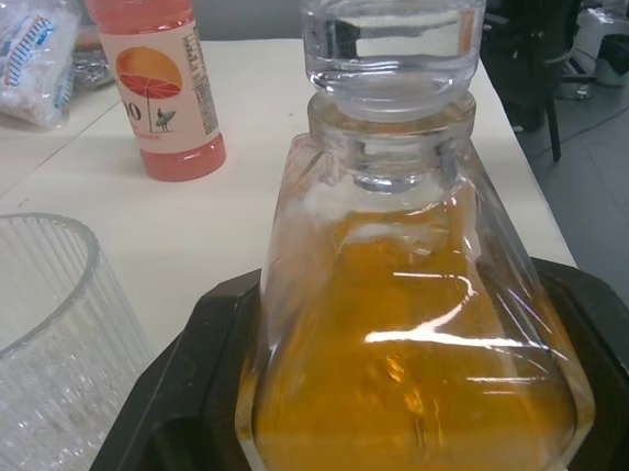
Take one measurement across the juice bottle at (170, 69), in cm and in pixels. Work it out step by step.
Physical span ≈ 5.7 cm
Edge pixels: (117, 81), (203, 62)
Span in pixels = √((203 - 117)² + (81 - 62)²) = 88 px
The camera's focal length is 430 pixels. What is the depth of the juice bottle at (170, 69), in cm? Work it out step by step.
Distance = focal length · physical span / span in pixels = 430 · 5.7 / 88 = 27.9 cm
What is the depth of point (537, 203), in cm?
28.2
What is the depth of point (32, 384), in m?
0.099
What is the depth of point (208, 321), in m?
0.071
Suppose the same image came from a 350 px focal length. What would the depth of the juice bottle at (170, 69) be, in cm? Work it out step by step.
Distance = focal length · physical span / span in pixels = 350 · 5.7 / 88 = 22.7 cm
